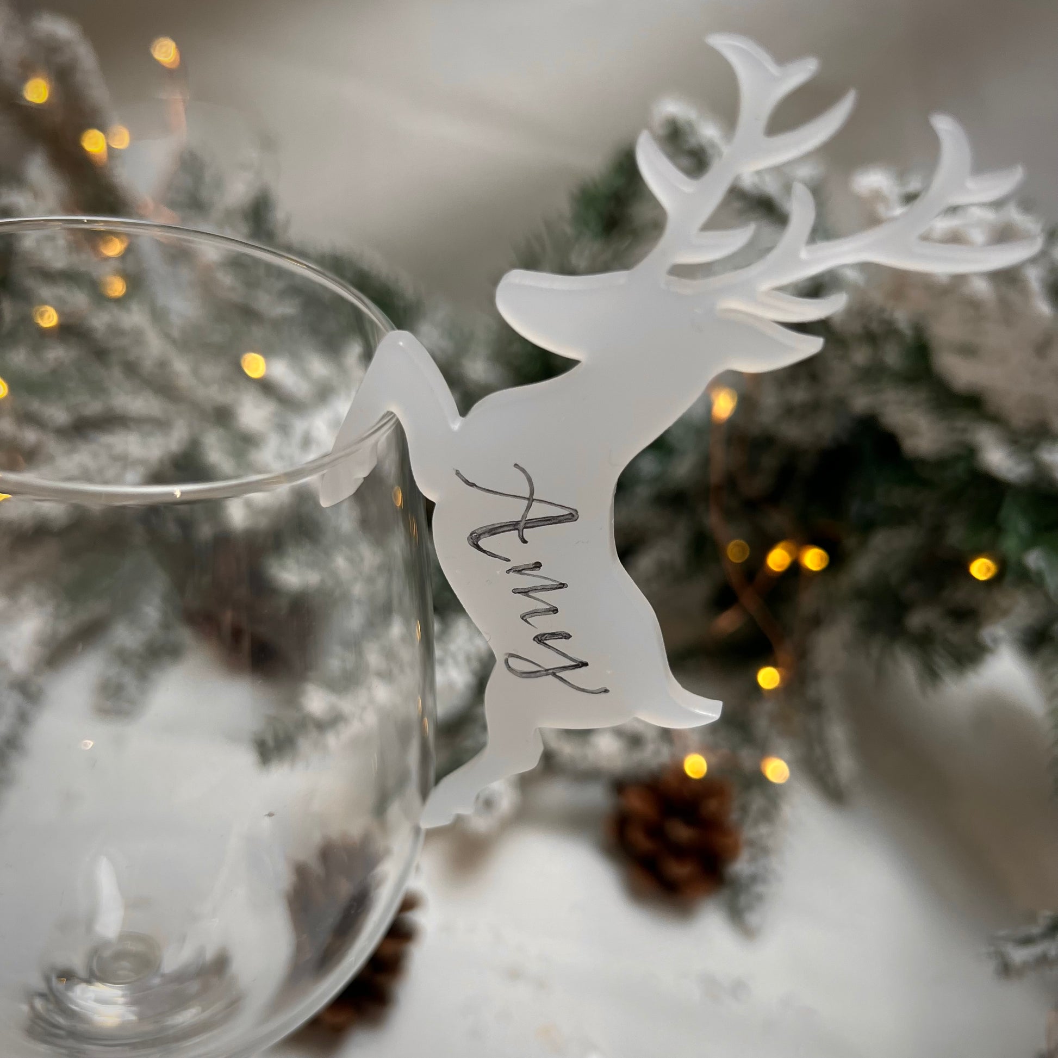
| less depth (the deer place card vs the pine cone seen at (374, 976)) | The deer place card. |
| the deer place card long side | 8.5 centimeters. |
